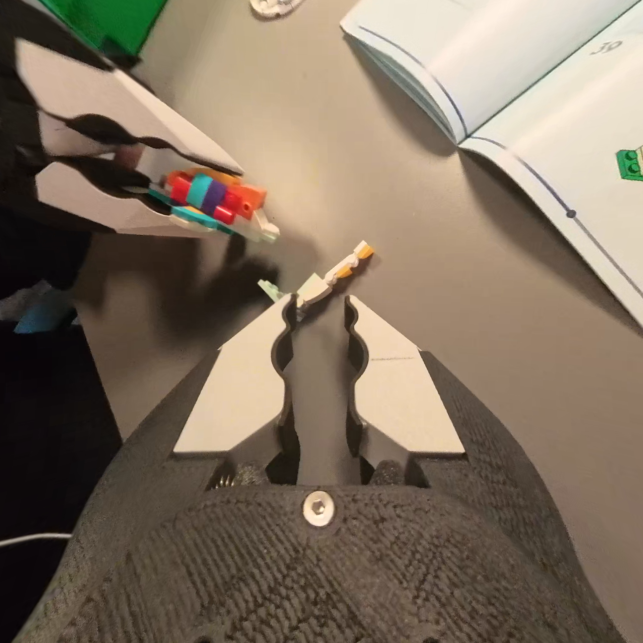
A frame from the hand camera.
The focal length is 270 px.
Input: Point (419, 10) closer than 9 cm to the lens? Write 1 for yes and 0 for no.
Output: 0
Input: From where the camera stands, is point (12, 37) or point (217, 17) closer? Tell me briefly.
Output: Point (12, 37) is nearer.
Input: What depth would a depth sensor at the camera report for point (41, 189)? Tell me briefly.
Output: The depth is 14.6 cm.
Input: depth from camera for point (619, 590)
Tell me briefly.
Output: Maybe 10.6 cm.
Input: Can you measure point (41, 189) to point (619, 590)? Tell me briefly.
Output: About 32.4 cm apart.
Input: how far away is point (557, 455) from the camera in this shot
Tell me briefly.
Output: Roughly 11.7 cm.
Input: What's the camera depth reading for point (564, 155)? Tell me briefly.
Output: About 11.3 cm from the camera.
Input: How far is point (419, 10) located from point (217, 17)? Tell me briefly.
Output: Close to 18.7 cm.
